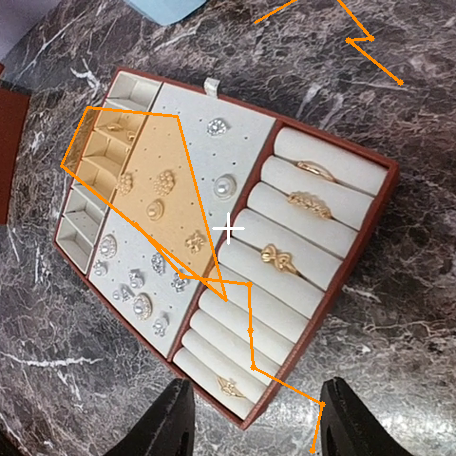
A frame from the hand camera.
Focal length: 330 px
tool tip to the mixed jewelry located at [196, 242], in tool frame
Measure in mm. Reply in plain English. Reaching the mixed jewelry located at [196, 242] means the fingers travel 32 millimeters left, 7 millimeters up and 88 millimeters forward.
